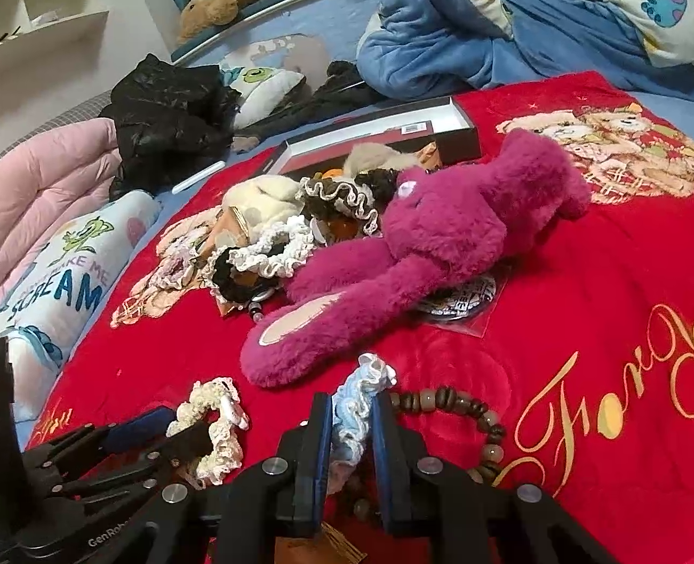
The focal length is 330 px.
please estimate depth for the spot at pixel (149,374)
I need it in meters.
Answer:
Estimated at 0.241m.
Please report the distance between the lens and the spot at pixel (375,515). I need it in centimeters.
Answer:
The camera is 10.7cm from the spot at pixel (375,515).
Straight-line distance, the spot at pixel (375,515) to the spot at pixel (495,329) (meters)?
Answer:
Roughly 0.112m in a straight line.
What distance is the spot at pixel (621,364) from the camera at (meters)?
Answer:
Approximately 0.116m.
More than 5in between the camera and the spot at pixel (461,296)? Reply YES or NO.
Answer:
YES
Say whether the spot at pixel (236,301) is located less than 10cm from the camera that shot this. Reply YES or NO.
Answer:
NO
